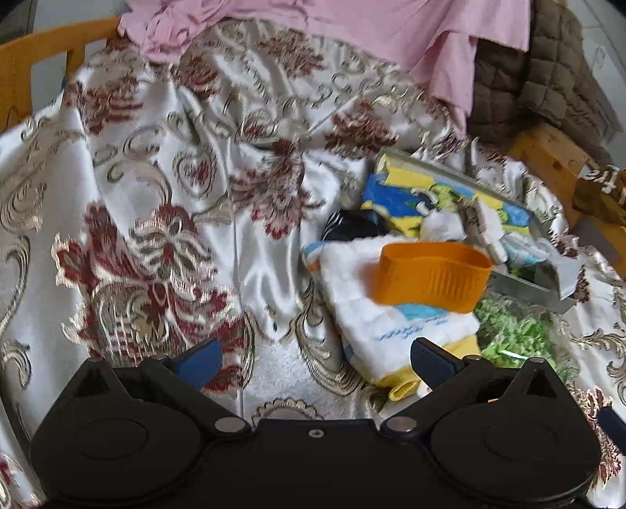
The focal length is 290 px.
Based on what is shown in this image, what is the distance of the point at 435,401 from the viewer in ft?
0.226

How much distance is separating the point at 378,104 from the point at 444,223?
32.2cm

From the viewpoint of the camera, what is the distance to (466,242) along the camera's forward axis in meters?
0.340

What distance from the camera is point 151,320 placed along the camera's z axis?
16.3 cm

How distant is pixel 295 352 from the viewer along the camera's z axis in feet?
0.662

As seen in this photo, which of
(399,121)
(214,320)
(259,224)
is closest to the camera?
(214,320)

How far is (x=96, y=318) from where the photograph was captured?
0.122 meters

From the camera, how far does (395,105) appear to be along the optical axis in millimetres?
544

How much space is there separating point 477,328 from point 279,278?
169mm

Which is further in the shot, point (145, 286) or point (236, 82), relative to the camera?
point (236, 82)

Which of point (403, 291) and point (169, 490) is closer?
point (169, 490)

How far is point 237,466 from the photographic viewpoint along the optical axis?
0.047 meters

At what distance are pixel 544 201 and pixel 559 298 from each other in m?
0.339

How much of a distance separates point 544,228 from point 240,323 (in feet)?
1.963

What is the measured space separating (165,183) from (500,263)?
393mm

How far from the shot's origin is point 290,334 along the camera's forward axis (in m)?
0.211

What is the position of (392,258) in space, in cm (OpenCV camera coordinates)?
(5.2, -0.8, 19.6)

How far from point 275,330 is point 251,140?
303 millimetres

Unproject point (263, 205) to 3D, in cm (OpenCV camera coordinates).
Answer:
(-5.1, -6.3, 27.7)

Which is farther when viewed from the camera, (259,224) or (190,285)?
(259,224)

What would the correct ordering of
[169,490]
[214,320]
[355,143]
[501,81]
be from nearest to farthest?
[169,490]
[214,320]
[355,143]
[501,81]

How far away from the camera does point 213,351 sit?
0.125 metres

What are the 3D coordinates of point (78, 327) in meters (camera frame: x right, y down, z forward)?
(-0.120, 0.028, 0.109)
